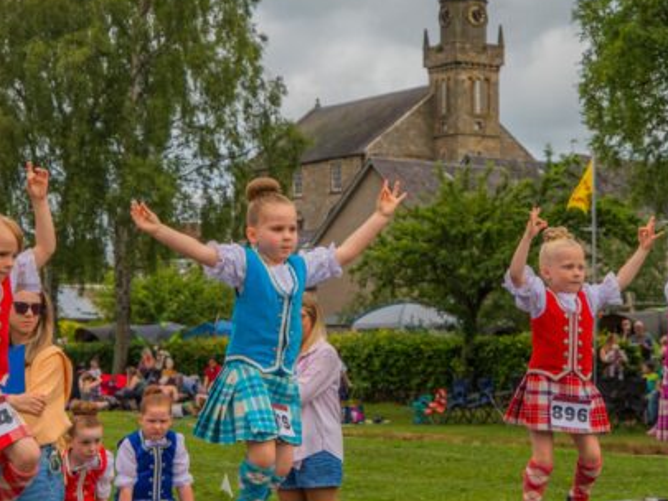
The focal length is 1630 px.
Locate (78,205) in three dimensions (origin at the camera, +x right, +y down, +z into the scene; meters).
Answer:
(-6.81, -1.22, 43.79)

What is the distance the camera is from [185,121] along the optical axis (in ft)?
150

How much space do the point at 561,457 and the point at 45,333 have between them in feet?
44.9

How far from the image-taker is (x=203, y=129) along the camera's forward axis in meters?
45.7

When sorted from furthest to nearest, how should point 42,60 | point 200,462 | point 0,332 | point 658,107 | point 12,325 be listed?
point 42,60, point 658,107, point 200,462, point 12,325, point 0,332

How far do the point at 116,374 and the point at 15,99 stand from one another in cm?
837

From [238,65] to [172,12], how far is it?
2.44 meters

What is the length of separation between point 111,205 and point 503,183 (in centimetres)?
1209

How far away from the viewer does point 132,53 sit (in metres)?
44.7

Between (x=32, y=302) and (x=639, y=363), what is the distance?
81.3 feet

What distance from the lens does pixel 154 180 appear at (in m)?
43.8

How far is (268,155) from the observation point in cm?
4673

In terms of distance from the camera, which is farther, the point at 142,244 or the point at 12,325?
the point at 142,244

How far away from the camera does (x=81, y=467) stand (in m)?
10.7

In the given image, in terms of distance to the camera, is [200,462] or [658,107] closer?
[200,462]

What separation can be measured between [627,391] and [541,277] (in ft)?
66.7

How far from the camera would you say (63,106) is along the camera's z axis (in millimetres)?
44521

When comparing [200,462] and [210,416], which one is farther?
[200,462]

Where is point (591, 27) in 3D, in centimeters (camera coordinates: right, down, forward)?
(538, -467, 3377)

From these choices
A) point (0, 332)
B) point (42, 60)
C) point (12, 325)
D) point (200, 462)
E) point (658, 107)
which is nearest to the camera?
point (0, 332)

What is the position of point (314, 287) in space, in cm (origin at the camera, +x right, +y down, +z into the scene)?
(-12, 22, 976)

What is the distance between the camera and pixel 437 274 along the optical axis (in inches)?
1428

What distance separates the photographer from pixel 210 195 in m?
46.1
